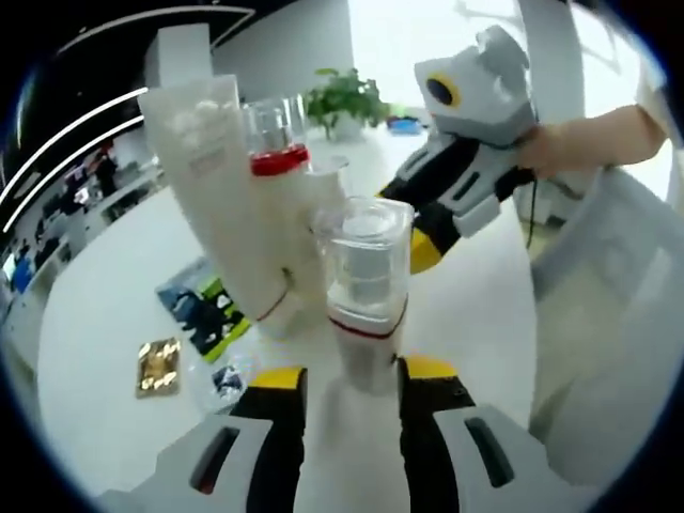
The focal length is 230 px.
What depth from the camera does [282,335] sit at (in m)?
0.174

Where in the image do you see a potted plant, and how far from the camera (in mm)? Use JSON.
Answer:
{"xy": [343, 100], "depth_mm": 731}

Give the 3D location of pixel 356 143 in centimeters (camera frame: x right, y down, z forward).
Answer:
(3.6, -42.5, 79.0)

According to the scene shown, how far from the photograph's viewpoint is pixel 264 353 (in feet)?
0.530

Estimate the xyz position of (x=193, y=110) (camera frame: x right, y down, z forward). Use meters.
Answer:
(-0.074, -0.070, 0.074)

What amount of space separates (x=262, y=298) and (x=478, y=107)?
0.186 meters

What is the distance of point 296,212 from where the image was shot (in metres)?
0.143

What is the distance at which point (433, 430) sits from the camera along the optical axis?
50mm

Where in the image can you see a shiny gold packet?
(158,364)

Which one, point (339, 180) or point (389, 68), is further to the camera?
point (389, 68)

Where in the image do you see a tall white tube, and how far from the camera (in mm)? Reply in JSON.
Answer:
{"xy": [203, 183], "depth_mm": 91}

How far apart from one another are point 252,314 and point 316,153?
0.676 metres

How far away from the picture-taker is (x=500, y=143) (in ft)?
0.357

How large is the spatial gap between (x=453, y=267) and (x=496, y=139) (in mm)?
144

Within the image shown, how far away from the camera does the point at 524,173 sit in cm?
12.5

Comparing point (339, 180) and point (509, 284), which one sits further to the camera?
point (509, 284)

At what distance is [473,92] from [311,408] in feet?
0.731

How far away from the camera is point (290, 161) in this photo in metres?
0.128

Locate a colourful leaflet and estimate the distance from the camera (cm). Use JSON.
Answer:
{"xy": [203, 305], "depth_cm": 19.9}

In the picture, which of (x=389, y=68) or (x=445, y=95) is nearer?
(x=445, y=95)

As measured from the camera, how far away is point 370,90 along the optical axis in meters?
0.765

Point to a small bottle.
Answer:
(362, 290)
